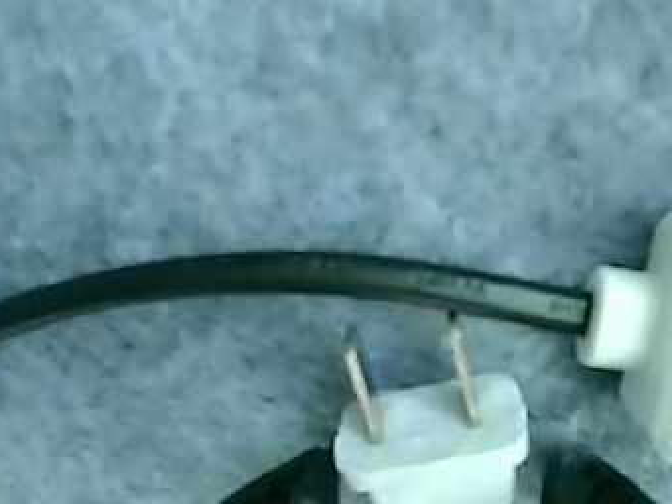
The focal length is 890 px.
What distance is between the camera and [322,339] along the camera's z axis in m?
0.117

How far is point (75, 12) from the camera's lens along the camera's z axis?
10.5 centimetres

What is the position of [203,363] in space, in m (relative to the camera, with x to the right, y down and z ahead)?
(-0.018, 0.015, 0.119)

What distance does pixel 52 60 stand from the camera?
0.107 m

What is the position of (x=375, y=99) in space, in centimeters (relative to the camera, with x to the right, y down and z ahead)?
(0.5, -1.8, 10.5)

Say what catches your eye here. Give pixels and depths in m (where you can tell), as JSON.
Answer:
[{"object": "black cable", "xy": [154, 296]}, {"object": "white two-prong plug", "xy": [428, 455], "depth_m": 0.104}]

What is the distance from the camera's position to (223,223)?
4.40 inches

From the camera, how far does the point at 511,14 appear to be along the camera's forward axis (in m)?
0.100

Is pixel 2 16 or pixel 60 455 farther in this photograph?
pixel 60 455

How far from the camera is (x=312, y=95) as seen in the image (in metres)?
0.105

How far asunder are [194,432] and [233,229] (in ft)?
0.101

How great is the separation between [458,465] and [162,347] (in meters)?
0.042

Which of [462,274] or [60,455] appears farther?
[60,455]

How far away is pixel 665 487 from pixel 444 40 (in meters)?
0.069

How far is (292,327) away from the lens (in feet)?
0.382

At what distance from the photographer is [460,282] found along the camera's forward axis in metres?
0.104
